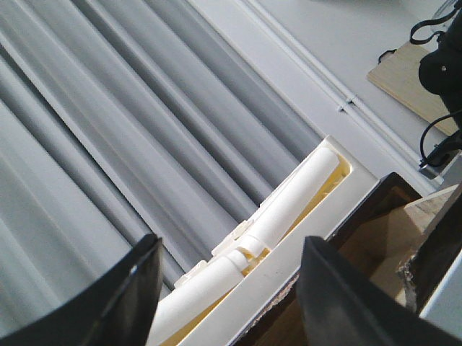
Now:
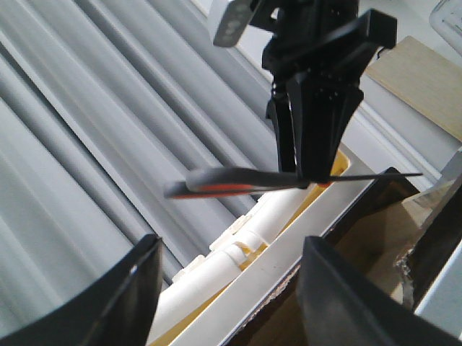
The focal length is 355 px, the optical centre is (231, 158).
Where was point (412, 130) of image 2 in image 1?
[414, 134]
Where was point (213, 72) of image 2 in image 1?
[214, 77]
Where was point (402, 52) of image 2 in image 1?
[403, 57]
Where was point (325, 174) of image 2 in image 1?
moved
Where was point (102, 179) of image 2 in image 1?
[103, 184]
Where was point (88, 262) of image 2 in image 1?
[89, 267]
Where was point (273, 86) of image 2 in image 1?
moved
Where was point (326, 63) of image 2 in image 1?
moved
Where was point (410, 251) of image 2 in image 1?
[412, 257]
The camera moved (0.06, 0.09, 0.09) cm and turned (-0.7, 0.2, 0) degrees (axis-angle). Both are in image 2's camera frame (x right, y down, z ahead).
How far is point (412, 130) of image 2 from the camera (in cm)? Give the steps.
Same point in image 1: (414, 134)
Lens distortion: small
Without the rotation = (414, 134) rotated by (0.7, -0.2, 0) degrees = (413, 130)
Shift in x = 413 - 412 = 1 px, too small to triangulate
Estimated depth ≈ 109.5 cm
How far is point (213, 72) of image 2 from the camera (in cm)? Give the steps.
Same point in image 1: (214, 77)
Lens distortion: small
Without the rotation = (214, 77) rotated by (0.7, -0.2, 0) degrees = (213, 72)
Shift in x = 213 - 213 = 0 px, too small to triangulate
Estimated depth ≈ 103.0 cm
